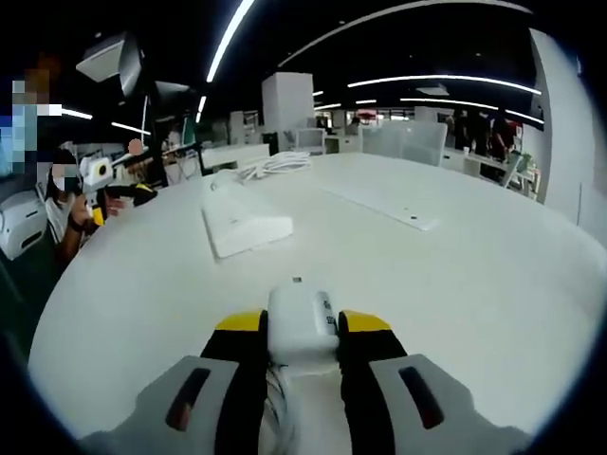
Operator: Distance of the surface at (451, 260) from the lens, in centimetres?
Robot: 17.5 centimetres
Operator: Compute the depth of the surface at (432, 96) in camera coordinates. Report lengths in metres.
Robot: 3.357 metres
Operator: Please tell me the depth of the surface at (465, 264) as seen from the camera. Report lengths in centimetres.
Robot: 16.4 centimetres
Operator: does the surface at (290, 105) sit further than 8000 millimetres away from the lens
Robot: no
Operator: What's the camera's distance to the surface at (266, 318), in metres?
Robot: 0.102 metres
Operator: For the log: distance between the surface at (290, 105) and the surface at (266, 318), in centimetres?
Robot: 521.0 centimetres
